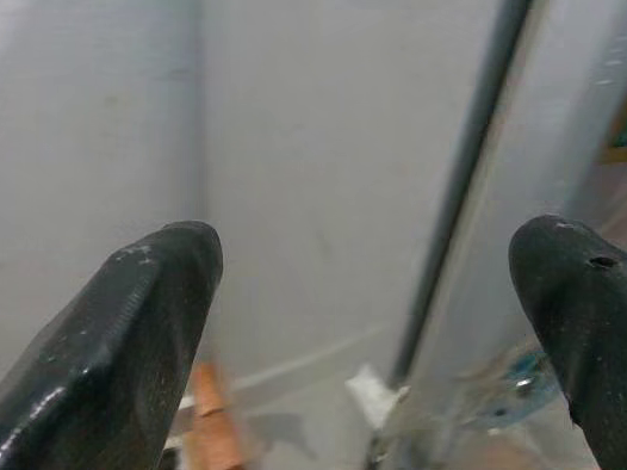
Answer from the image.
Prompt: Which is nearer to the camera, would you say: the spot at pixel column 401, row 164 or the spot at pixel column 570, row 20? Answer in JSON.
Response: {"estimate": "spot at pixel column 570, row 20"}

Prompt: what depth is the spot at pixel column 582, row 332 at
Use inches. Answer in JSON.
Response: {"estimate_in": 3.0}

Prompt: Is it more than 27 inches from the camera to the spot at pixel column 358, row 382? Answer in JSON.
Response: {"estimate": false}

Prompt: Depth estimate for the spot at pixel column 604, row 368, please. Use inches. Answer in JSON.
Response: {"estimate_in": 2.8}

